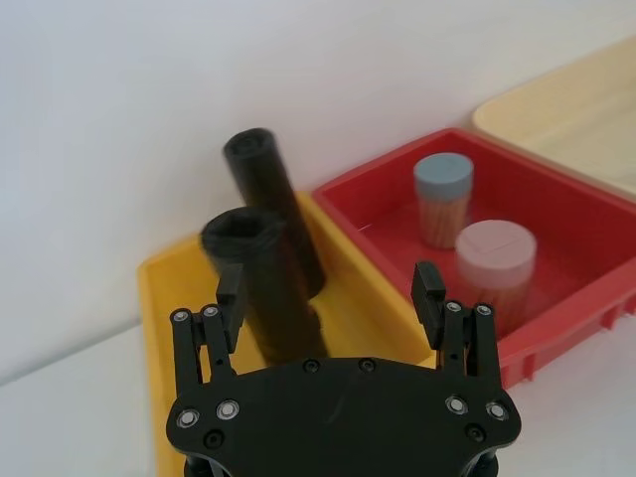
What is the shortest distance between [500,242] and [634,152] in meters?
0.34

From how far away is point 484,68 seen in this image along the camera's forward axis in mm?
429

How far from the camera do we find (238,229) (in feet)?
0.75

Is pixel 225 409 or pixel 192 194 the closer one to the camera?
pixel 225 409

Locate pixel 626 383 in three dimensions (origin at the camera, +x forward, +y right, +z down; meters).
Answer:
(0.271, 0.217, 0.100)

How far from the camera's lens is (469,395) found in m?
0.11

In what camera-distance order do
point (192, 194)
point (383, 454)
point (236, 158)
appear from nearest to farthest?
point (383, 454)
point (236, 158)
point (192, 194)

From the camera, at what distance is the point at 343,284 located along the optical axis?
372mm

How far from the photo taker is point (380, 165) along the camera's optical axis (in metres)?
0.42

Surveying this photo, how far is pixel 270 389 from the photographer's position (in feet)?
0.36

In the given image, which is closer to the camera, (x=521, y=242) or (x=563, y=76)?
(x=521, y=242)

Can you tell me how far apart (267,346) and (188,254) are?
0.627ft

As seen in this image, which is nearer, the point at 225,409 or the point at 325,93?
the point at 225,409

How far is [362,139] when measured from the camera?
0.41 m

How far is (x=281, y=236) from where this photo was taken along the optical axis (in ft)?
0.70

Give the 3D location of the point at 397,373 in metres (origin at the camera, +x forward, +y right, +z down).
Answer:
(0.114, 0.023, 0.039)

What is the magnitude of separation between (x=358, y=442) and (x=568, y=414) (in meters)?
0.24

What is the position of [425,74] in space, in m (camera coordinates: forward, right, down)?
(0.401, 0.112, -0.171)

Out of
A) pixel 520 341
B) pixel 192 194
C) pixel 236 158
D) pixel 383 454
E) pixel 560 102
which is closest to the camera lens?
pixel 383 454

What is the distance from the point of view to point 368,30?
1.160 feet

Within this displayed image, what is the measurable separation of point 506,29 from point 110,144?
1.363 ft

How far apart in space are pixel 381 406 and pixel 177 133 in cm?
30.7

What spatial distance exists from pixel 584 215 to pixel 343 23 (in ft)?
0.86
